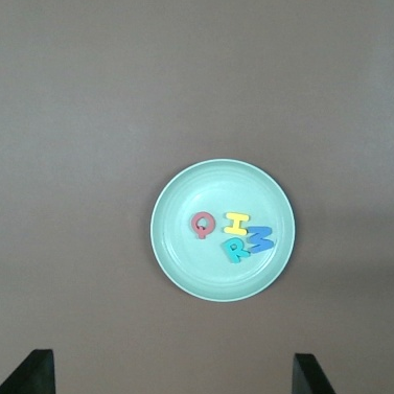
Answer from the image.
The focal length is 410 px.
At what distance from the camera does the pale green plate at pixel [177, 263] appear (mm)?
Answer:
About 585 mm
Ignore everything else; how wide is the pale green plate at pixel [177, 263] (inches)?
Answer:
About 7.9 in
